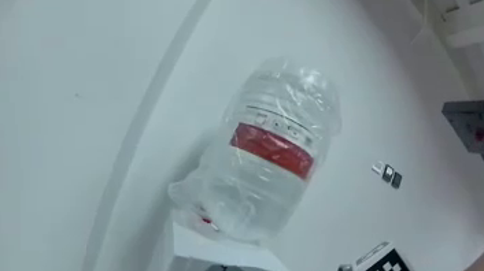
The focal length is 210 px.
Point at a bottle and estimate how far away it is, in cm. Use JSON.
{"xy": [265, 166], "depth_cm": 44.1}
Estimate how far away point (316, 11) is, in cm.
91.2
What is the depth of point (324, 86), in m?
0.47
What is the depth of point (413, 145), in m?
1.22
